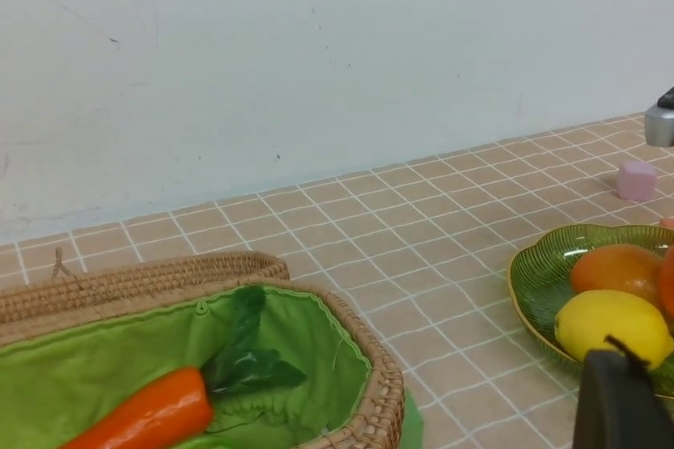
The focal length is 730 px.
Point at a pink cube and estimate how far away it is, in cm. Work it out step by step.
Position in the image: (634, 180)
Edge pixels: (616, 178), (656, 184)
Apparent size = sqrt((656 - 616)^2 + (184 - 178)^2) = 40 px
Physical size: about 4.7 cm
Depth = focal length * physical size / apparent size = 730 * 4.7 / 40 = 85.8 cm
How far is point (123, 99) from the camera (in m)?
0.72
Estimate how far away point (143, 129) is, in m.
0.75
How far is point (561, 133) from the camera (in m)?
1.06
